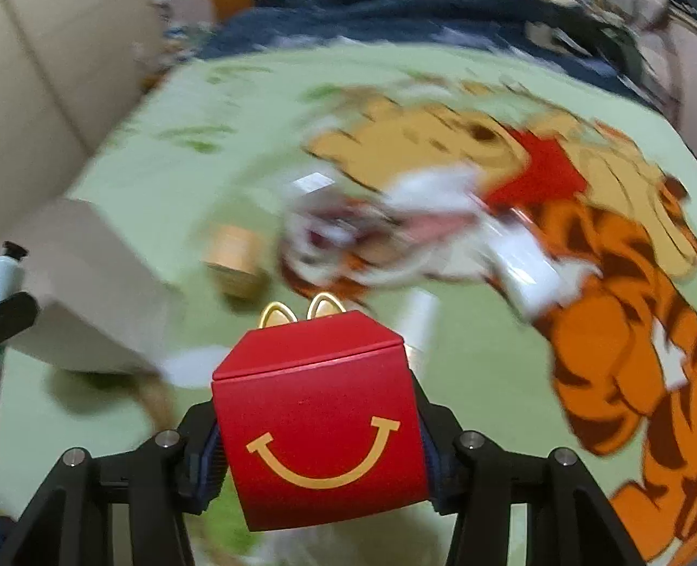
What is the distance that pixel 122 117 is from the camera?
120.4 centimetres

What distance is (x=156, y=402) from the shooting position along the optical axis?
304 mm

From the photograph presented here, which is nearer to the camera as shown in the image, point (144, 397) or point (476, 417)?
point (476, 417)

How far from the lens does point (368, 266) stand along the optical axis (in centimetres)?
37.8

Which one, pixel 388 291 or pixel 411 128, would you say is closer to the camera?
pixel 388 291

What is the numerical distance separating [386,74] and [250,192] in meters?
0.44

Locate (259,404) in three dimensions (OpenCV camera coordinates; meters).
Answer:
(-0.021, 0.030, 0.076)

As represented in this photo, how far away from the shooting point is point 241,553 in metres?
0.21

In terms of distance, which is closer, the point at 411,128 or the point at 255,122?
the point at 411,128

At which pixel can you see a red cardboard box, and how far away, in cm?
(319,399), 7.8 cm

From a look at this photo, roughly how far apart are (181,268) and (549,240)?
0.48 m

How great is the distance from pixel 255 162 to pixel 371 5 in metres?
0.99

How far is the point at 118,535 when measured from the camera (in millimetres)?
209

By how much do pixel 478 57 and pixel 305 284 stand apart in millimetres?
776

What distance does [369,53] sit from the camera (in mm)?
714

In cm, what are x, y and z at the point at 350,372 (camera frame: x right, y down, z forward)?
(0.1, 2.3, 8.2)

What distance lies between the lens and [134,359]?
28.5cm

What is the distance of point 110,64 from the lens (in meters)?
1.02
